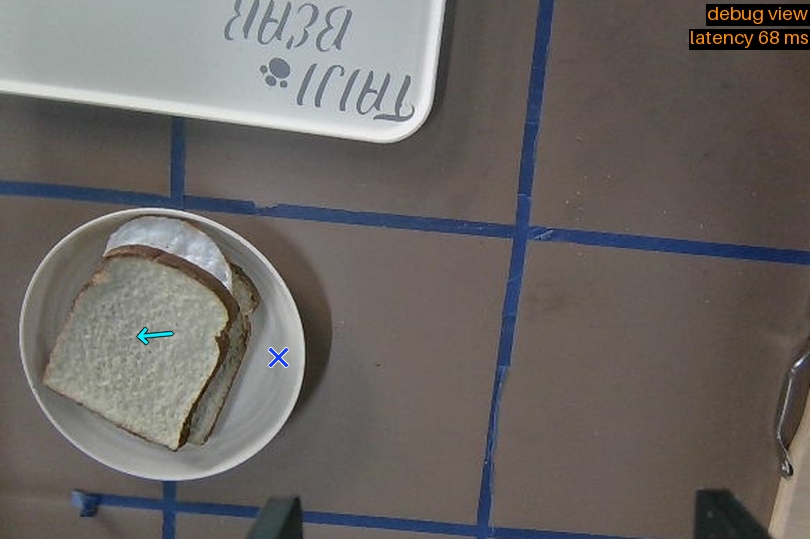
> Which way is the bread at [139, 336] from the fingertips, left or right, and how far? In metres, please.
left: 0.218 m
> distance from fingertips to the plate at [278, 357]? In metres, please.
0.335 m
